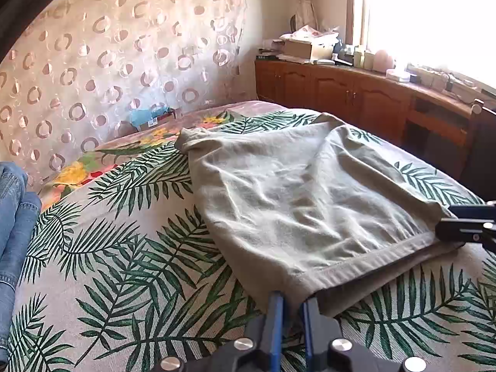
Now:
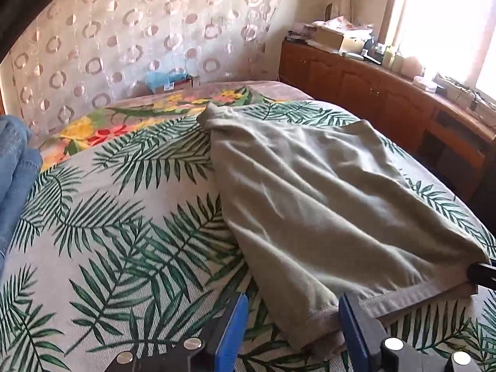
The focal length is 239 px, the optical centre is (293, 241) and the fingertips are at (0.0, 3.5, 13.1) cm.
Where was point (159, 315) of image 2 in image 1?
[158, 315]
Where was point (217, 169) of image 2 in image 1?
[195, 183]
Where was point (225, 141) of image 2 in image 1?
[200, 158]
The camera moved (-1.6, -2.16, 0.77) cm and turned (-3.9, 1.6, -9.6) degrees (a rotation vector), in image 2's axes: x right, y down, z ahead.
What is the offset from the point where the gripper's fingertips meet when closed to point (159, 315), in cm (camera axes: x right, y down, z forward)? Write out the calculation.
Same point in image 1: (158, 315)
Lens distortion: too large to triangulate
Depth ≈ 12.5 cm
Right of the camera ≈ -8.2 cm
Down from the camera ≈ 4.5 cm
Offset = (right, down, depth) − fingertips = (-8.2, 4.5, 12.5) − (0.0, 3.5, 13.1) = (-8.2, 1.0, -0.6) cm
Between the fingers? no
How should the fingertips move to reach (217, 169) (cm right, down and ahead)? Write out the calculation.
Same point in image 1: (195, 183)
Lens distortion: too large to triangulate
Depth ≈ 19.5 cm
Right of the camera ≈ -6.6 cm
Down from the camera ≈ -6.3 cm
Offset = (right, down, depth) − fingertips = (-6.6, -6.3, 19.5) − (0.0, 3.5, 13.1) = (-6.6, -9.8, 6.4) cm
Between the fingers? no
